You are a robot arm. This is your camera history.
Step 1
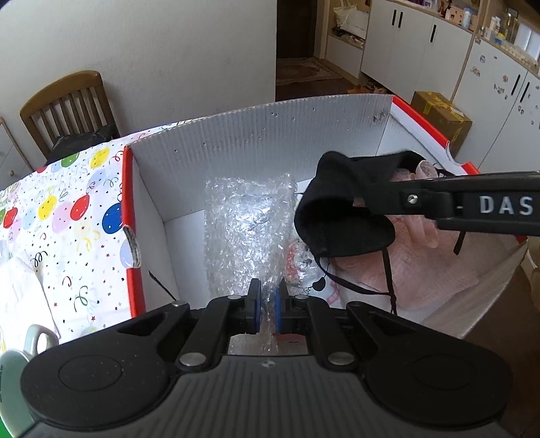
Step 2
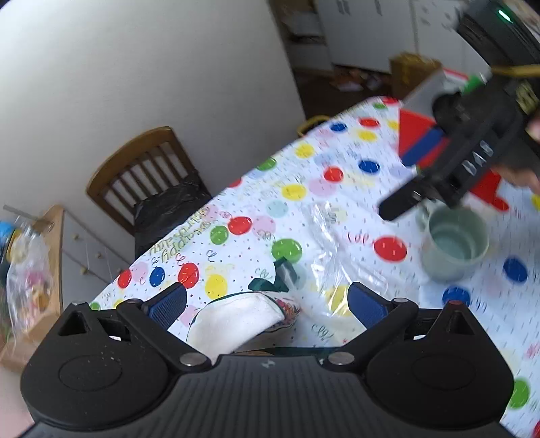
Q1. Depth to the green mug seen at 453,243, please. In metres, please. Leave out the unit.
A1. 0.274

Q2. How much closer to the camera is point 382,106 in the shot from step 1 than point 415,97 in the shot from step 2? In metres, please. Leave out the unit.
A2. 0.131

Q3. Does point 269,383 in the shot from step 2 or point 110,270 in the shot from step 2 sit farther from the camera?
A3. point 110,270 in the shot from step 2

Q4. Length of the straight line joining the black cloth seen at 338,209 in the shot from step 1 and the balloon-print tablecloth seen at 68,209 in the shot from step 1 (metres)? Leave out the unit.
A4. 0.330

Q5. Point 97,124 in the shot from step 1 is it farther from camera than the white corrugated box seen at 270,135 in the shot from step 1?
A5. yes

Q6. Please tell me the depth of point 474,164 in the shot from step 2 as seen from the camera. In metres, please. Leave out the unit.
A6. 0.096

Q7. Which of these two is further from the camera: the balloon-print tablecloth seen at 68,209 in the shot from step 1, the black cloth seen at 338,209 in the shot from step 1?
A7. balloon-print tablecloth

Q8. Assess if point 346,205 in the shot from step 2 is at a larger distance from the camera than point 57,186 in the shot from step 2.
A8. no

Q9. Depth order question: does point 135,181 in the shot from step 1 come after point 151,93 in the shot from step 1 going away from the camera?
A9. no

